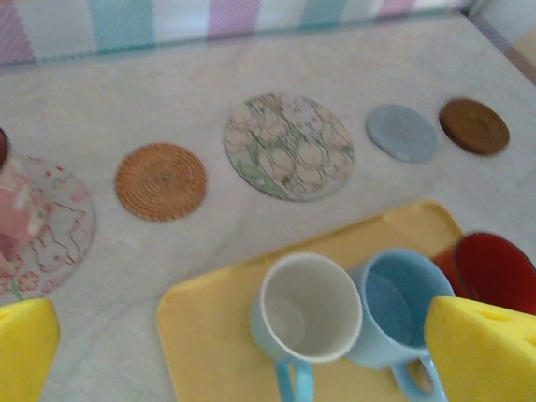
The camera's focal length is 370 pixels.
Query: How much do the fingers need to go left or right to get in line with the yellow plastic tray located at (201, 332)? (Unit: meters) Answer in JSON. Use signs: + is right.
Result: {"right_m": -0.036}
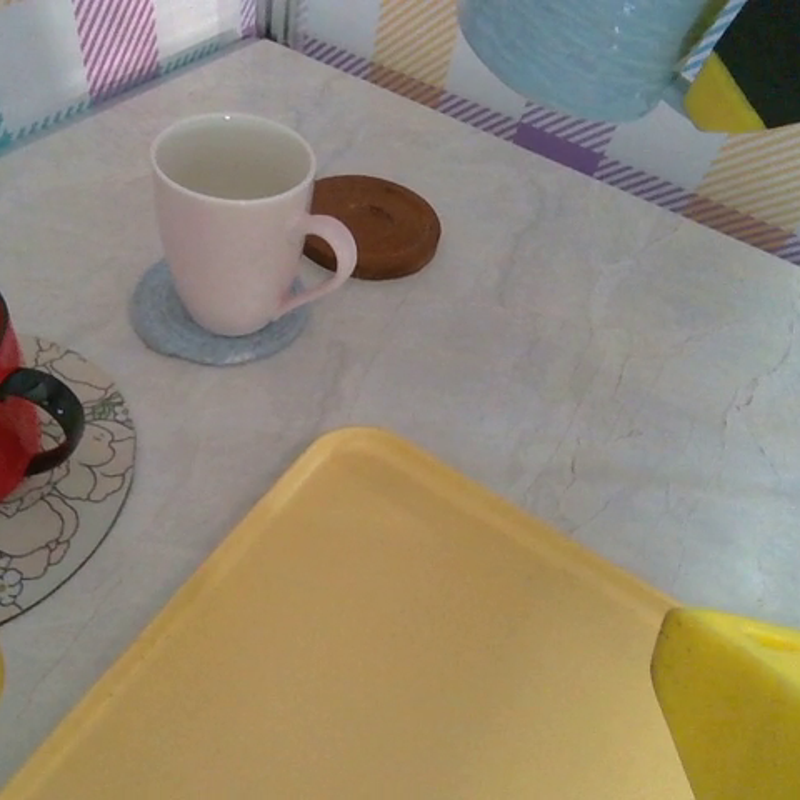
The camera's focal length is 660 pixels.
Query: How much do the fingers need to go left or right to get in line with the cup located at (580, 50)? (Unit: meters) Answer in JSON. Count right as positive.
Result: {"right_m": 0.099}
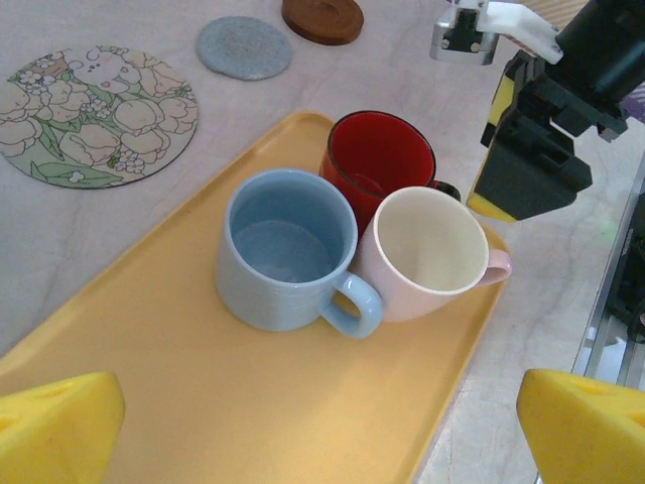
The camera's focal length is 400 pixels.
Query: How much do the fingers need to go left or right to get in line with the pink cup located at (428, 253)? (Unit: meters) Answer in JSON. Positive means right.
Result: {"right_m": 0.091}
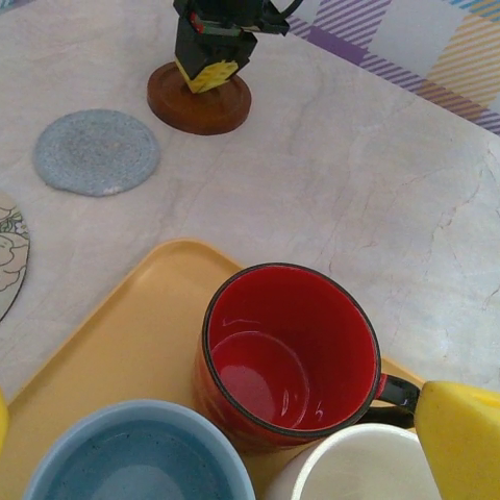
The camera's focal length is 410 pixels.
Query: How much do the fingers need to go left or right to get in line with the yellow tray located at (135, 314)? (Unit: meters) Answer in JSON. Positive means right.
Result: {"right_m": -0.050}
